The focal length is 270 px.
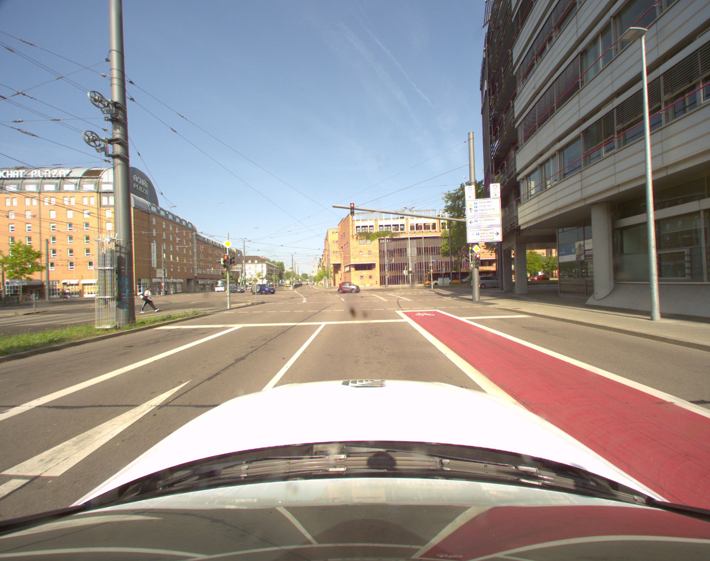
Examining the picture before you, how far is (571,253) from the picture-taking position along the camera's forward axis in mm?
15093

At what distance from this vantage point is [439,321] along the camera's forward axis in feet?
31.8

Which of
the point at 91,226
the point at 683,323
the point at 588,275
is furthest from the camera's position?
the point at 91,226

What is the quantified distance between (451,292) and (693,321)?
2211cm

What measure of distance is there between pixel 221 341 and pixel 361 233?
67.2 metres

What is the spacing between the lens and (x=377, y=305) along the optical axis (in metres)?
16.1

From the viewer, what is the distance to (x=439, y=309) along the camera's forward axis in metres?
13.6

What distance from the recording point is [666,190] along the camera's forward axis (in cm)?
903

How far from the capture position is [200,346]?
637 cm

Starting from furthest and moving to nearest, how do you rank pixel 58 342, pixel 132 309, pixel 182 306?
1. pixel 182 306
2. pixel 132 309
3. pixel 58 342

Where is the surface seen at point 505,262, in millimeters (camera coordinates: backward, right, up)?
(-25186, 13761, 1577)

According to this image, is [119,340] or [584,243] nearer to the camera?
[119,340]

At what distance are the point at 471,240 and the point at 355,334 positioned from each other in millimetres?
13418

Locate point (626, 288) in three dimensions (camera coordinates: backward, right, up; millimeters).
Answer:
(-10180, 10227, -348)

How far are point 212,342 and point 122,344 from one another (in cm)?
234

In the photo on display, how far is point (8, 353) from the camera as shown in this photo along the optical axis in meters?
5.62

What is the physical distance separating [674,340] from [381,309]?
1014 cm

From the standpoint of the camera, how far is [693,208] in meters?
8.13

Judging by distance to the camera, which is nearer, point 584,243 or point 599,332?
point 599,332

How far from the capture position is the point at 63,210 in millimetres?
56918

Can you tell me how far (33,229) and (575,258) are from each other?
92335 millimetres

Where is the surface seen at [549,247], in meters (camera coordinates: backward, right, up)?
(-23.88, 16.99, 2.77)

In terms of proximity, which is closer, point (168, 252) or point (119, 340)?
point (119, 340)
